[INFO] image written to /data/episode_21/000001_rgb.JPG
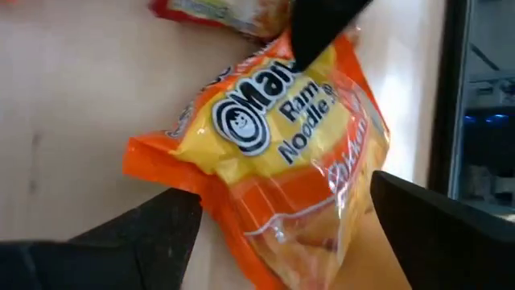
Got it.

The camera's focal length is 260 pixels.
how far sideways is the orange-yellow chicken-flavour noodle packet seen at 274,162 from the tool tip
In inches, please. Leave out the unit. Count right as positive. -0.2
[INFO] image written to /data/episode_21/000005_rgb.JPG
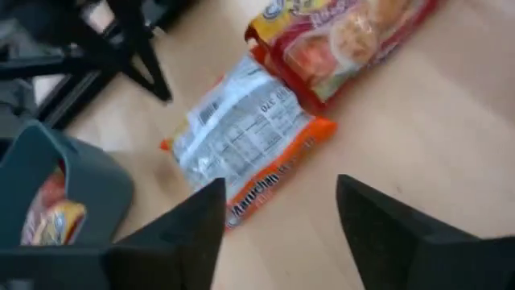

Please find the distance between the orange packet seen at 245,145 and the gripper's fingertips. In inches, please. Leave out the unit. 4.2
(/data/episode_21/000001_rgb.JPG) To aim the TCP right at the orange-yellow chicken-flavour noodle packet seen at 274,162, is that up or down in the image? up
